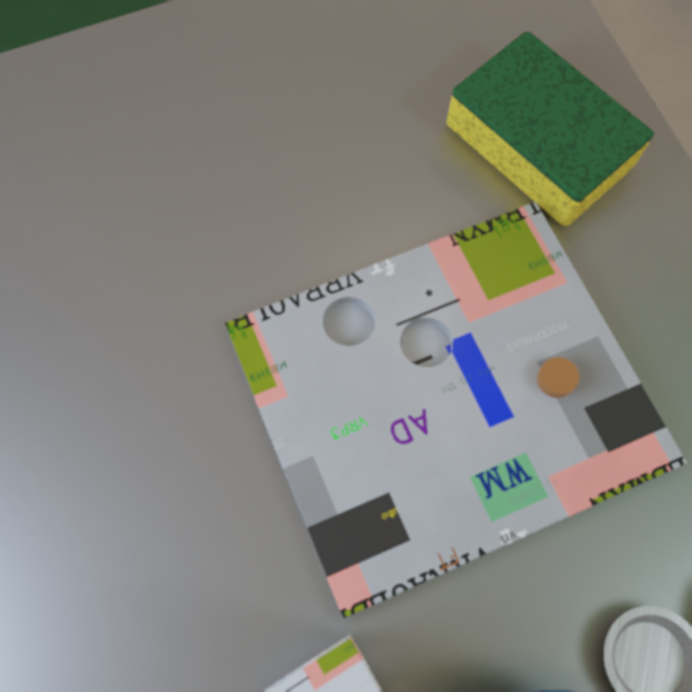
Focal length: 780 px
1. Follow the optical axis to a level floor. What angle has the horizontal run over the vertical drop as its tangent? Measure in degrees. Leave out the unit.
20
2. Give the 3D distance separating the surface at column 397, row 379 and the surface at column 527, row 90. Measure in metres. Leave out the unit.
0.203
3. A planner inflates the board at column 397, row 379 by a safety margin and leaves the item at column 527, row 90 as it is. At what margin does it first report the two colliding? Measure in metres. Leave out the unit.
0.004
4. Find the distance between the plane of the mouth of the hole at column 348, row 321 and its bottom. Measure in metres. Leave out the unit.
0.009
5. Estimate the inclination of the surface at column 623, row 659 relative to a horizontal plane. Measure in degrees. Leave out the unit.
0
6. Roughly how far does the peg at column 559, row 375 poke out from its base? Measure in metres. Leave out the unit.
0.009
